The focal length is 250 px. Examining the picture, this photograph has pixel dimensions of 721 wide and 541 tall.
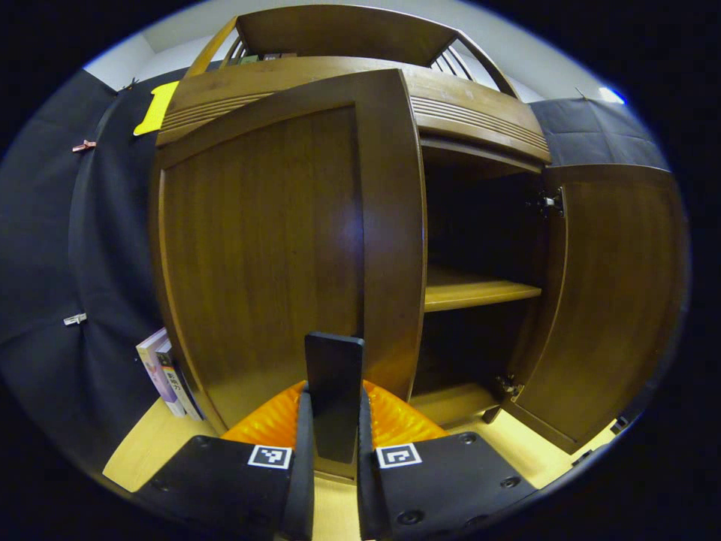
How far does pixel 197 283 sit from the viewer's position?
0.616 feet

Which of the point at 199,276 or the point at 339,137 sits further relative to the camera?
the point at 199,276

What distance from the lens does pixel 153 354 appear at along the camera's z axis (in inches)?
12.98

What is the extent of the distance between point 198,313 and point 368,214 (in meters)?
0.198

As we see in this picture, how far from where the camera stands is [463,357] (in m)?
0.551

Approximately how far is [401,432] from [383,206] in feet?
0.408

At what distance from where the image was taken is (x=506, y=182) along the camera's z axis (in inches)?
14.41

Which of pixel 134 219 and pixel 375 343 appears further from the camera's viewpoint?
pixel 134 219

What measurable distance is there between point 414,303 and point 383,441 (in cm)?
8.5

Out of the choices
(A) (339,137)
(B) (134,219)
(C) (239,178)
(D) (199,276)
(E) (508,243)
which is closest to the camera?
(A) (339,137)

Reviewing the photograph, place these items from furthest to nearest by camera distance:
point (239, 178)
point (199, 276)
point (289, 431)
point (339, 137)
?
point (199, 276)
point (239, 178)
point (339, 137)
point (289, 431)

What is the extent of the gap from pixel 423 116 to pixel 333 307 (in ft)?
0.848

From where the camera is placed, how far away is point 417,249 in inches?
5.01

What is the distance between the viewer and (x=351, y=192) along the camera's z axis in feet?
0.438

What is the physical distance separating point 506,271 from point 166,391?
0.785 metres

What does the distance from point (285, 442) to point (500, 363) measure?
0.483m

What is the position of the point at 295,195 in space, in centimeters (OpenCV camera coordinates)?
(-4.1, -5.5, 14.3)

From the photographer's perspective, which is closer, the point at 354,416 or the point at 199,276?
the point at 354,416

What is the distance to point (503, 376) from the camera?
38.3 centimetres

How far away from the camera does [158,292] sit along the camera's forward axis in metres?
0.203

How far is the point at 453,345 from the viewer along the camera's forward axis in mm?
608

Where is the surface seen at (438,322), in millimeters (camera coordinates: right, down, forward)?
(235, 174, 677)

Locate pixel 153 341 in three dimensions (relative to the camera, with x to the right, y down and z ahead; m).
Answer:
(-0.432, 0.173, 0.346)
